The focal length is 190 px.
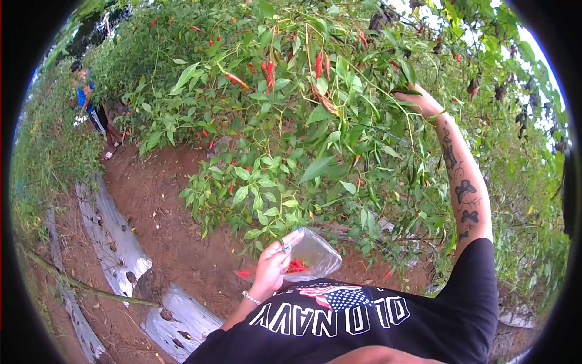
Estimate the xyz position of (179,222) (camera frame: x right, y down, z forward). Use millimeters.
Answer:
(-1036, 284, 1433)

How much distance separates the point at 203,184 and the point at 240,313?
36.5 cm

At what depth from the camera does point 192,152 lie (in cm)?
172.5

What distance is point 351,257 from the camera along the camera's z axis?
4.665ft

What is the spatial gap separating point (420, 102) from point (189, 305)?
148.3 cm

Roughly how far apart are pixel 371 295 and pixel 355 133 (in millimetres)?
265

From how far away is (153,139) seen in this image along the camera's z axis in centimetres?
40.0

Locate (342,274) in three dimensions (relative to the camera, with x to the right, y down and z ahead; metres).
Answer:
(0.386, 0.668, 1.352)

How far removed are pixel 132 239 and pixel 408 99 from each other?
194.6 cm

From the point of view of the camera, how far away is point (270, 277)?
0.33 metres

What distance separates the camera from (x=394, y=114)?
328 mm

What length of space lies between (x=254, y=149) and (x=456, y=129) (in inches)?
18.93

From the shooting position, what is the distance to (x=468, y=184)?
0.21 m

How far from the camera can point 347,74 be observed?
21.2 cm

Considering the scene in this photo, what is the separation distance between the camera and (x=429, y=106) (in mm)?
232

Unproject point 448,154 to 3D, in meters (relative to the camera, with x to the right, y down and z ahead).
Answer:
(0.276, -0.065, 0.241)

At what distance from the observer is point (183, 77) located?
0.20 meters

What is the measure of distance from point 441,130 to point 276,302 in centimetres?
40.8
